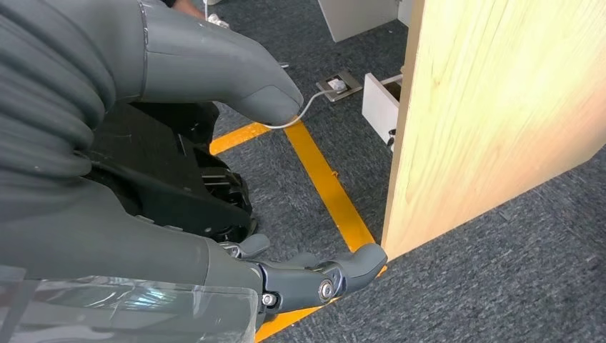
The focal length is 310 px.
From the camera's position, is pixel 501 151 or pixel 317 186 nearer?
pixel 501 151

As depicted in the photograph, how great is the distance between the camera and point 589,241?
64.4cm

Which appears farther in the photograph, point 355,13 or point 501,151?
point 355,13

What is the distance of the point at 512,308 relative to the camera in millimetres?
594

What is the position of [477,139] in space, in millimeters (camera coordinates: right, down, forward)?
(240, -49, 418)

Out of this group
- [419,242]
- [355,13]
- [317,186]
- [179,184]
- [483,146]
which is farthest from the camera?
[355,13]

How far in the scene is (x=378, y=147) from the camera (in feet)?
2.809

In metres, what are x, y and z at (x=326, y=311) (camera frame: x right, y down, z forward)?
(0.051, 0.280, 0.633)

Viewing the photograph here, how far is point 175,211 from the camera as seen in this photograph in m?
0.260

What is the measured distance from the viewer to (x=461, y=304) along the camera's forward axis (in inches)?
23.96

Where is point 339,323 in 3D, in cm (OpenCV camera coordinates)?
(7.5, 29.8, 61.8)

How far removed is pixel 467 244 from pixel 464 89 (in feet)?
1.531

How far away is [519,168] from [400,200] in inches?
11.49

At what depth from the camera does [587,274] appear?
2.009 ft

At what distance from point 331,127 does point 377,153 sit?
0.531 feet

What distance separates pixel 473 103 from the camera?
0.345m

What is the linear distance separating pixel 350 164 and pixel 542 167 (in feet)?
1.375

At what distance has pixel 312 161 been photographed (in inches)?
33.84

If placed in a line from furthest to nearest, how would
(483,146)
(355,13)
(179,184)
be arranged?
(355,13), (483,146), (179,184)

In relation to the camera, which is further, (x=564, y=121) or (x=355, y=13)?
(x=355, y=13)

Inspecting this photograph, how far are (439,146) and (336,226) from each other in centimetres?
40.1

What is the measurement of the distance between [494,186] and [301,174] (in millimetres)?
447

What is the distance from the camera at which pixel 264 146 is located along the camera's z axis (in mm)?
909
